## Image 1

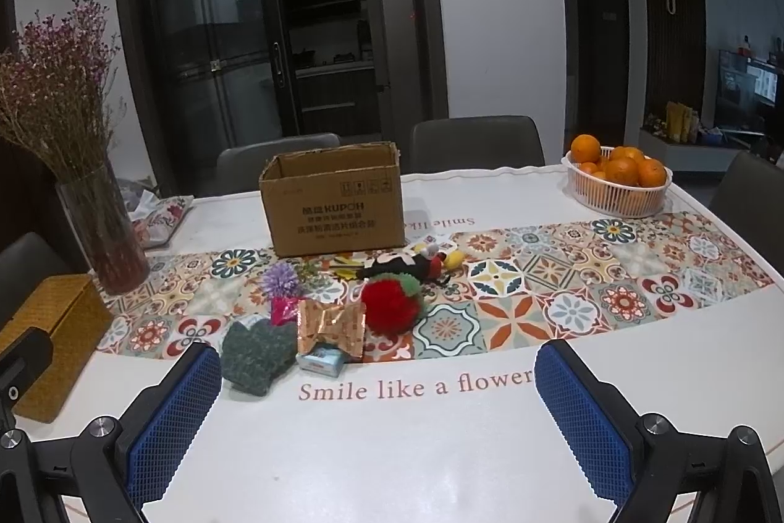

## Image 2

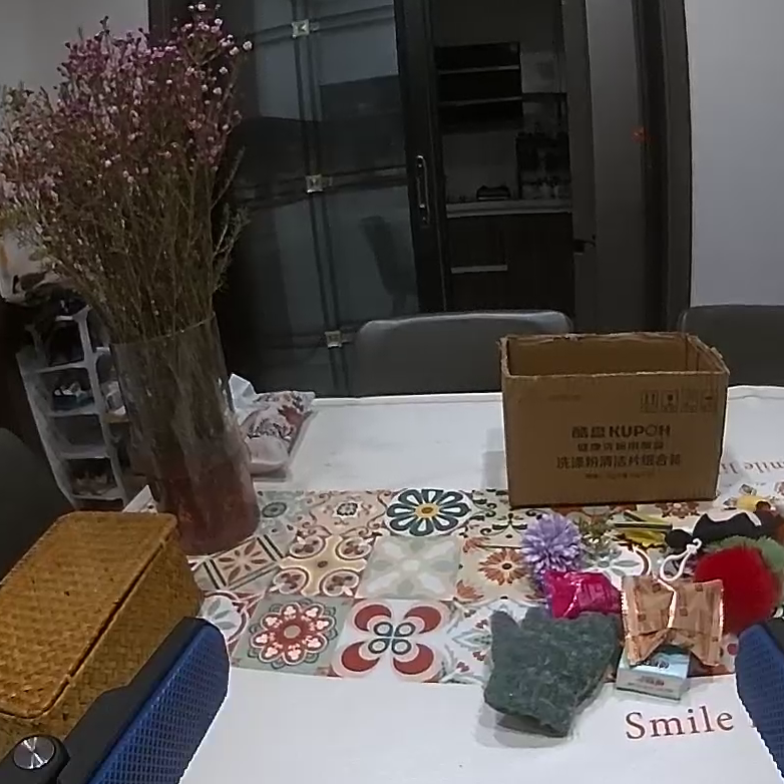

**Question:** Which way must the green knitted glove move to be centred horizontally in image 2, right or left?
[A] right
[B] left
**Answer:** B

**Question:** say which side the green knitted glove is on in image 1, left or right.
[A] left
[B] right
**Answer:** A

